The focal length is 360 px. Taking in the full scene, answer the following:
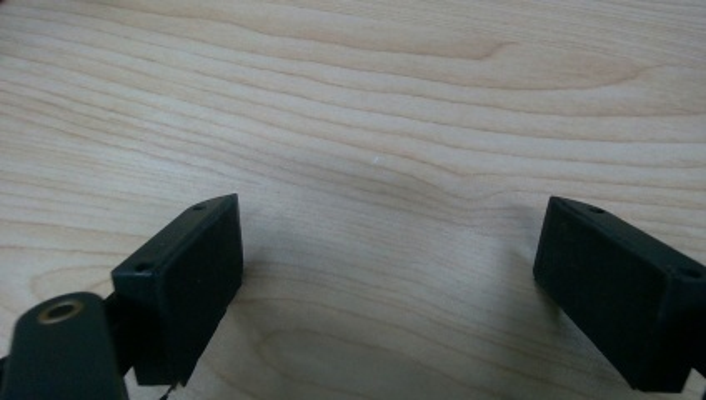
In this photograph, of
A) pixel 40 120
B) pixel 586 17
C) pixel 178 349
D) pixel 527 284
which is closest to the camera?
pixel 178 349

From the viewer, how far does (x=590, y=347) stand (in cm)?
9.3

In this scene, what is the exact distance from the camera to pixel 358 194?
4.48 inches

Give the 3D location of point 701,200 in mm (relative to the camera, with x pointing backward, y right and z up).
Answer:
(-113, 109, 0)

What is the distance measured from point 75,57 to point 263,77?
0.077 metres

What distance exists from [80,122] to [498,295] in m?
0.149

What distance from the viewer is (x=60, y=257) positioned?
10.5 centimetres

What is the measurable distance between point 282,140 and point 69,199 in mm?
69

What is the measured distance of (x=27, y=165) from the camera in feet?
0.391

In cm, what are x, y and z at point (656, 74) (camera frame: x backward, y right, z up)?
(-13.6, 11.5, 4.8)

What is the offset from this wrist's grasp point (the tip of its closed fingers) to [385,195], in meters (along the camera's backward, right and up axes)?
(-0.001, 0.001, 0.008)

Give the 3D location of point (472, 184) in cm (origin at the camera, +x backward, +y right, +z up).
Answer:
(-11.5, 3.8, 0.5)

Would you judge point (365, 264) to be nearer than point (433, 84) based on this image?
Yes

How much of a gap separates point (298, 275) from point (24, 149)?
106 mm

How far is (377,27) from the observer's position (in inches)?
5.85

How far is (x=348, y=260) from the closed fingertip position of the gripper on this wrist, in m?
0.017

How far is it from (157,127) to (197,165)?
0.024 m

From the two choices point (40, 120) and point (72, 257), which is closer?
point (72, 257)

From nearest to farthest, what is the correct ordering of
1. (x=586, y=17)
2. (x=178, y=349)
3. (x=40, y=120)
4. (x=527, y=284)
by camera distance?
(x=178, y=349)
(x=527, y=284)
(x=40, y=120)
(x=586, y=17)

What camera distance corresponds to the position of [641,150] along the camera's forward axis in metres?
0.121

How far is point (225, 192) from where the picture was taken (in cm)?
11.4

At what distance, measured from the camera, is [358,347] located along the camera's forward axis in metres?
0.094

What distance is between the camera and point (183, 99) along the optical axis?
0.432 ft

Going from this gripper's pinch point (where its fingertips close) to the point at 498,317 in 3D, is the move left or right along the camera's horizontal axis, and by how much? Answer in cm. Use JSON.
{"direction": "right", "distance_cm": 3.0}

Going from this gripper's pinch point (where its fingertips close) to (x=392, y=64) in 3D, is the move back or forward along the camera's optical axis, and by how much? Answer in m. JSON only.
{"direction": "forward", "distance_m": 0.026}

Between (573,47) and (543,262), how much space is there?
9.8cm
